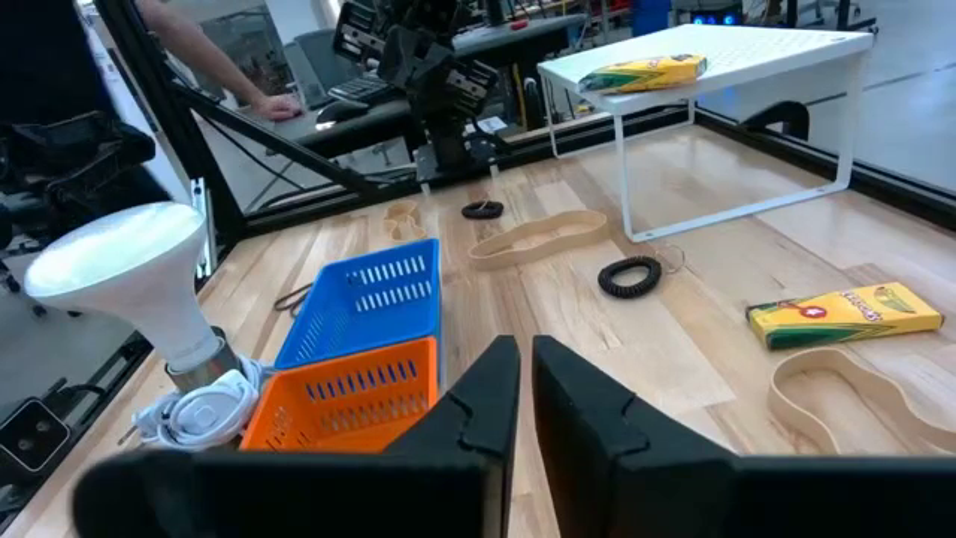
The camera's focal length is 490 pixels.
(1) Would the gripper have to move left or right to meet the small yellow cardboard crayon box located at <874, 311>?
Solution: Right
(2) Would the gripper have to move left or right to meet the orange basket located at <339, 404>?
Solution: Left
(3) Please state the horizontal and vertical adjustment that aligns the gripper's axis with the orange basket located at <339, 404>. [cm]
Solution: 10.5 centimetres left, then 14.2 centimetres down
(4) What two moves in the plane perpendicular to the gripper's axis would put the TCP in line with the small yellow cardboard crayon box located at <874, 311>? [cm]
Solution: 23.9 centimetres right, then 7.4 centimetres down
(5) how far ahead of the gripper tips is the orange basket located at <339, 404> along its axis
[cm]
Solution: 17.9 centimetres
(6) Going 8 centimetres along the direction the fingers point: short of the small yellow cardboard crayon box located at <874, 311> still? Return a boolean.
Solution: True
